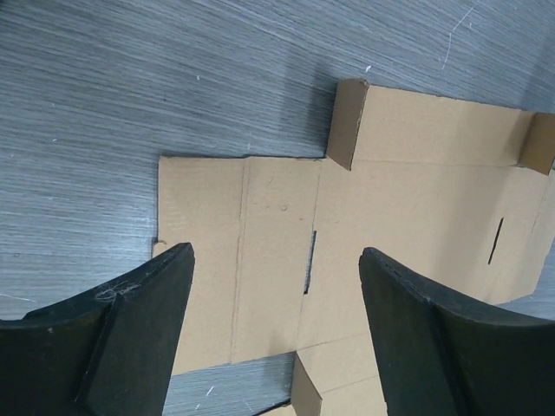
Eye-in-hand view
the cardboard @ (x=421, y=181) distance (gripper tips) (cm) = 22.3
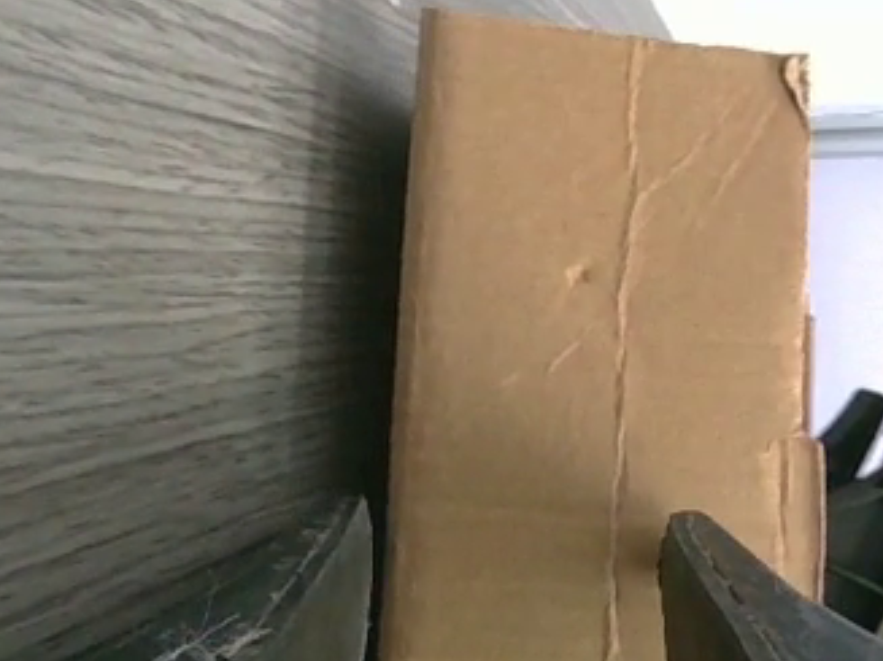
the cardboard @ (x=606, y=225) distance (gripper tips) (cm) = 4.7
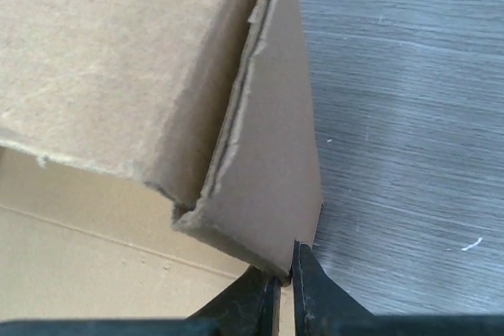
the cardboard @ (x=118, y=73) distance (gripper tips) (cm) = 9.6
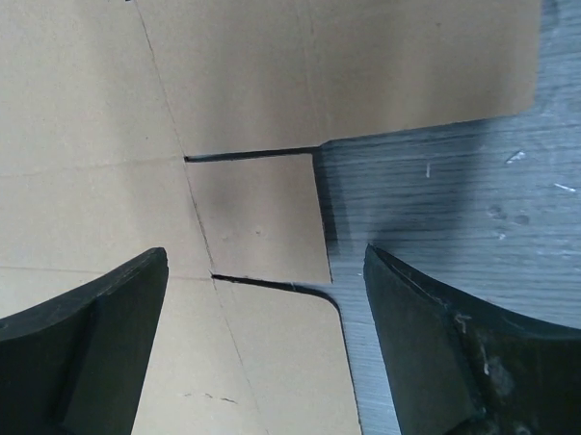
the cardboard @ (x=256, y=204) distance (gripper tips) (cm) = 2.2
